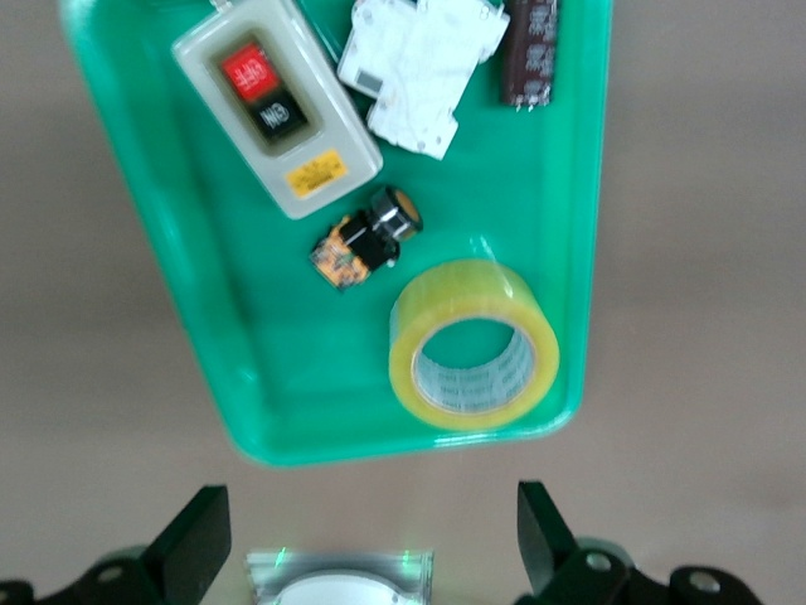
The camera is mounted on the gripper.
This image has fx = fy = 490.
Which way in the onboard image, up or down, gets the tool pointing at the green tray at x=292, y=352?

up

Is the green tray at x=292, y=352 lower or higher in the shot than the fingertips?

higher

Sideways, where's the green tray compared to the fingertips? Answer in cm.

left: 7.6 cm

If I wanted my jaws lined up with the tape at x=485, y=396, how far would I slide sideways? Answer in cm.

right: 6.6 cm

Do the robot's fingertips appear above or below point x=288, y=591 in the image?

above

